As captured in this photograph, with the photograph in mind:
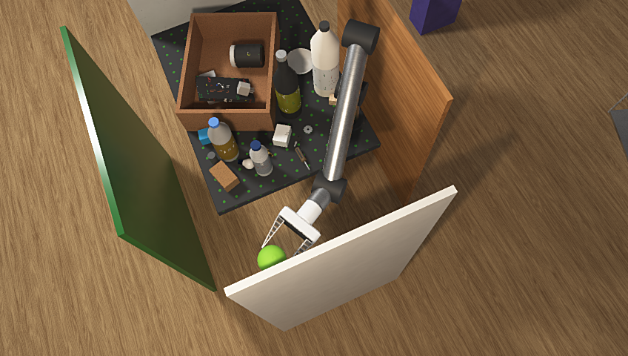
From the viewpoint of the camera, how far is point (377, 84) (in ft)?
6.358

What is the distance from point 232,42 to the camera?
1663 mm

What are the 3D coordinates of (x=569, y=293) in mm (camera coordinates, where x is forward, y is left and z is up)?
(2120, -1202, -541)

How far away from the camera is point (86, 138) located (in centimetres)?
256.3

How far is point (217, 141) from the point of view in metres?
1.349

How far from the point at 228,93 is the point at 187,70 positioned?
15.7 cm

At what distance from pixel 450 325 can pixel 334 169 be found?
125.8cm

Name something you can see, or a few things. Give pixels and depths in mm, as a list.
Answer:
- box [224,176]: 1418 mm
- plug [244,88]: 1484 mm
- bottle [222,140]: 1350 mm
- book [221,89]: 1503 mm

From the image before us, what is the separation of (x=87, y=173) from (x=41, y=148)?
0.339 meters

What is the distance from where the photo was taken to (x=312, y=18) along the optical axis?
2815 millimetres

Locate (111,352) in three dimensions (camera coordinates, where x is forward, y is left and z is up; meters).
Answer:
(2.115, 0.950, -0.818)

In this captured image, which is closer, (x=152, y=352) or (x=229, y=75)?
(x=229, y=75)

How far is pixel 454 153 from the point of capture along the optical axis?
2419mm

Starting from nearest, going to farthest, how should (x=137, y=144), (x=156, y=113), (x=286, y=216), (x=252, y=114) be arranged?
(x=286, y=216) < (x=252, y=114) < (x=137, y=144) < (x=156, y=113)

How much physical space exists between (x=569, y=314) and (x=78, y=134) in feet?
8.926

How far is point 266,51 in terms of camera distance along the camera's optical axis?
1640 millimetres

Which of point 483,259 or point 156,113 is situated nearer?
point 483,259

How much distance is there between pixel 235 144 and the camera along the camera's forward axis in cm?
143.2
